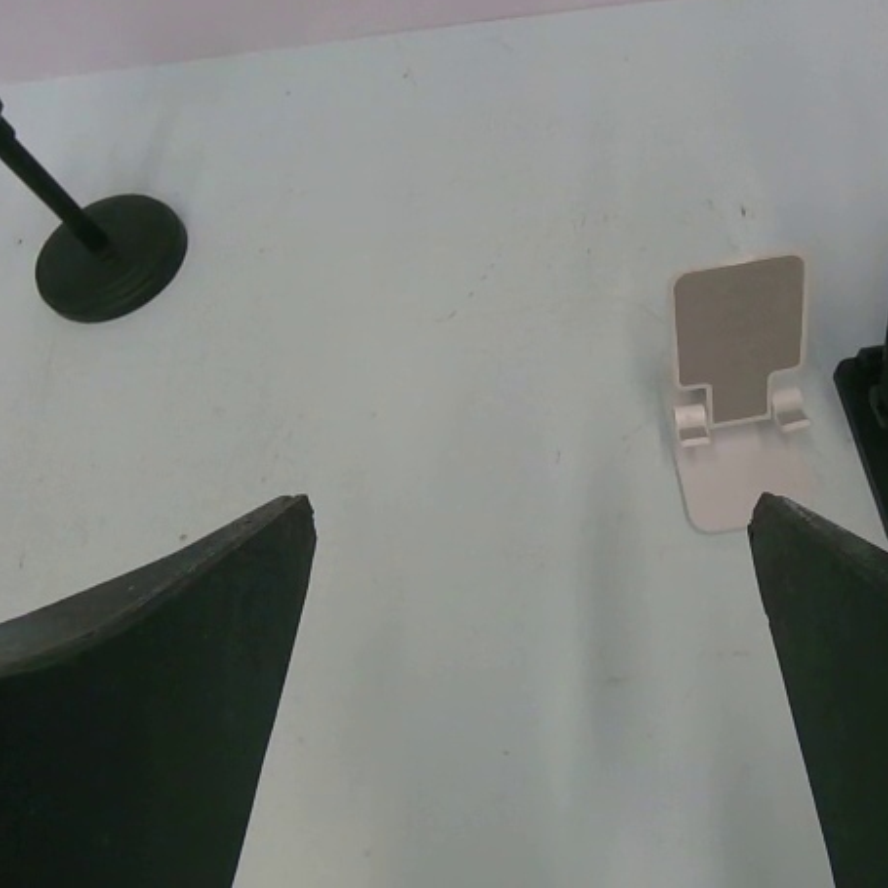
Could the gripper sweep through the whole right half of the photo and hit the part of the empty white stand near 742,371? yes
For a narrow frame that holds only half the photo, right or left, which half should go in so the part of the empty white stand near 742,371 is included? right
